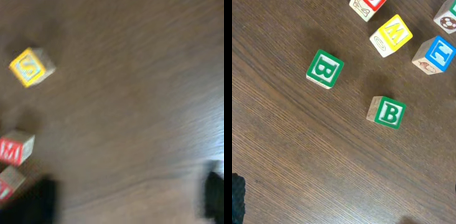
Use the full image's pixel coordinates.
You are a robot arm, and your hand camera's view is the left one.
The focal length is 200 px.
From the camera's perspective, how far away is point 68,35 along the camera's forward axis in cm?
23.7

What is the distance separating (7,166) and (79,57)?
0.19 meters

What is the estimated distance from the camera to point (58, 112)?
26.7 cm

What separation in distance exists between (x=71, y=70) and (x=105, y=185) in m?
0.17

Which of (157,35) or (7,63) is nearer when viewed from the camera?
(157,35)

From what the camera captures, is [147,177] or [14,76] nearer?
[14,76]

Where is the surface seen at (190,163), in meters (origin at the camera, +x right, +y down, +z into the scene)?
(0.105, 0.069, 0.266)

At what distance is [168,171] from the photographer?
27.4cm

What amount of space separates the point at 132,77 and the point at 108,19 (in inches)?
2.81

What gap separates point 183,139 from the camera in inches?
10.15

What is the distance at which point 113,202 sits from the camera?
0.30 m

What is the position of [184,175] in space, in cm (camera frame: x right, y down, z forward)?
(10.0, 8.7, 27.3)

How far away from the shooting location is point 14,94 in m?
0.27

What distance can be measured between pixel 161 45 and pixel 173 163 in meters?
0.15

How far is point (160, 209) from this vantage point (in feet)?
0.96

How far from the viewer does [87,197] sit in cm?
30.1

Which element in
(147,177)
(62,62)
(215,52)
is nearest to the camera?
(215,52)
